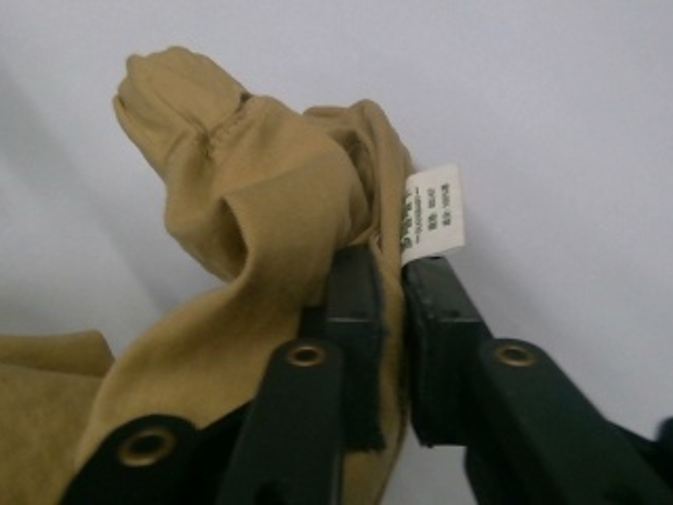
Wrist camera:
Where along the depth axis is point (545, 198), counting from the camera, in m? 0.180 meters from the camera.
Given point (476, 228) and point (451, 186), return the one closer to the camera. Pretty sure it's point (451, 186).
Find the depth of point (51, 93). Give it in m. The camera is 0.218 meters from point (51, 93).
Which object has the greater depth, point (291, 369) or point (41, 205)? I'd go with point (41, 205).
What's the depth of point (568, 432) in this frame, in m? About 0.052 meters from the camera.
